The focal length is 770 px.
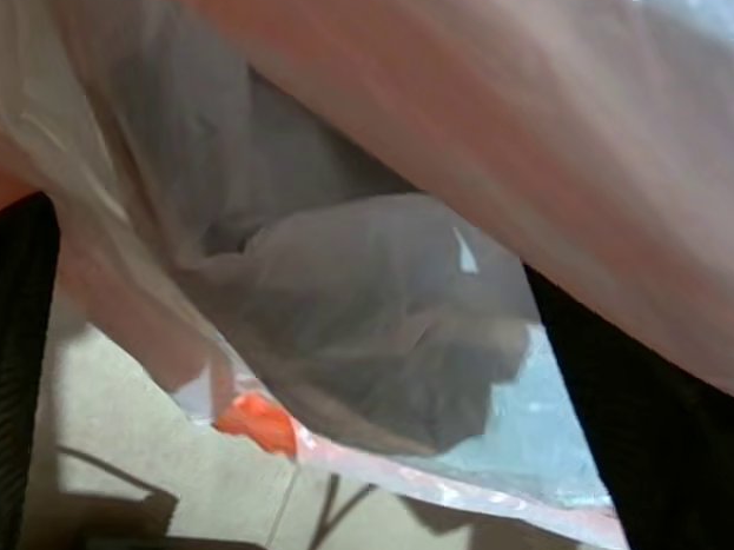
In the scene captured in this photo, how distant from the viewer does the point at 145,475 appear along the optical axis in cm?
48.9

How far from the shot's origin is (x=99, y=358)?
1.440ft

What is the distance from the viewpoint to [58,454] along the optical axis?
18.20 inches

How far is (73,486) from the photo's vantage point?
475mm

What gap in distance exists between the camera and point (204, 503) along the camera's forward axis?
51.7 centimetres

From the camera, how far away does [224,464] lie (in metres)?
0.507

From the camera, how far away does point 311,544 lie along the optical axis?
1.871 feet

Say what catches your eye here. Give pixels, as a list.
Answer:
- new bag [407, 108]
